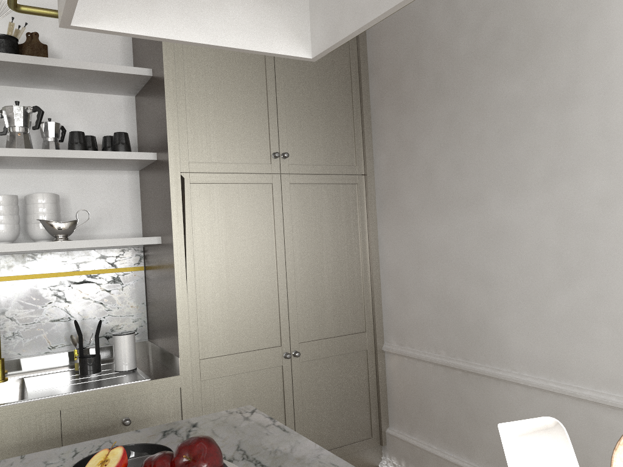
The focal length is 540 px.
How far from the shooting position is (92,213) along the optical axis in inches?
101

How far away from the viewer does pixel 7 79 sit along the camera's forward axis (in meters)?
2.32

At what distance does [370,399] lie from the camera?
8.90 feet

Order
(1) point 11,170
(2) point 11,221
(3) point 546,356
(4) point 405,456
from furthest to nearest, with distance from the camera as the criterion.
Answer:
(4) point 405,456 → (1) point 11,170 → (2) point 11,221 → (3) point 546,356

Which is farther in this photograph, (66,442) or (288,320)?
(288,320)

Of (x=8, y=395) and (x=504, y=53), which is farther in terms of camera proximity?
(x=8, y=395)

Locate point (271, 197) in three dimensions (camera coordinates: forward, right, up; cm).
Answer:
(249, -18, 16)

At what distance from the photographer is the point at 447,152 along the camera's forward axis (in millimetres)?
2303

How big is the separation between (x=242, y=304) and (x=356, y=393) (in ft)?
2.53

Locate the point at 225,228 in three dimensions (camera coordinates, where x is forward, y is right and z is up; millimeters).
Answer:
(2370, -378, 20)

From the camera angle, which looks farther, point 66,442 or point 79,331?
point 79,331

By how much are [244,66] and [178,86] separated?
33cm

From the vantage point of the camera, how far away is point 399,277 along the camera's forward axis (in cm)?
262

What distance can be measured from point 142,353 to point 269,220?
3.05 ft

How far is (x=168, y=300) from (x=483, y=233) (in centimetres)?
135

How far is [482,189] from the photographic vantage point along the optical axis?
2.15 meters

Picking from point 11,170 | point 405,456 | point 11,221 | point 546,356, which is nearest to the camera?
point 546,356

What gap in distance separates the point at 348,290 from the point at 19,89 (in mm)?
1790

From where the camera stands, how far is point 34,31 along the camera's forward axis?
2364 millimetres

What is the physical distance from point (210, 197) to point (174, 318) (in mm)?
536

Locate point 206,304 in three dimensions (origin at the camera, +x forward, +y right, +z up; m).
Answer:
(2.31, -0.45, -0.30)

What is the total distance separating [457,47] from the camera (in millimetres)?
2230

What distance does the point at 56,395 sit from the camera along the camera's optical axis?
199 cm
